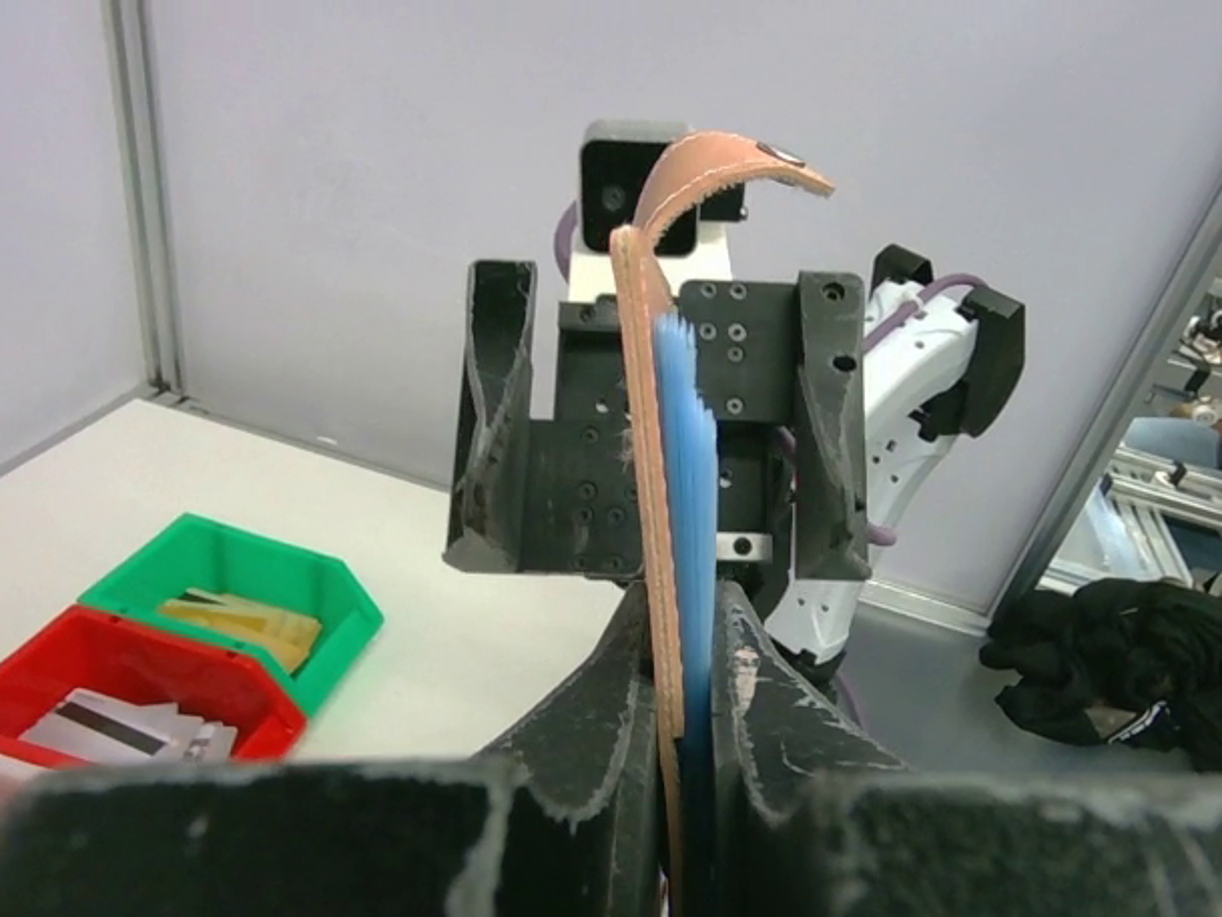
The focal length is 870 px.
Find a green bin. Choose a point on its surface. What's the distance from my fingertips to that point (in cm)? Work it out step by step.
Where the fingertips would meet: pixel (686, 593), depth ≈ 14.9 cm
Green bin: pixel (207, 556), depth ≈ 72.3 cm
Ahead = object depth − fingertip depth = 72.3 − 14.9 = 57.4 cm
Right of the fingertips ≈ -40.9 cm
Down from the fingertips ≈ 4.2 cm
Total distance = √(ahead² + right² + down²) = √(57.4² + (-40.9)² + 4.2²) = 70.6 cm
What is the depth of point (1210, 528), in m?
1.351
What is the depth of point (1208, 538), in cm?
135.8
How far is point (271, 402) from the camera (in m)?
1.032
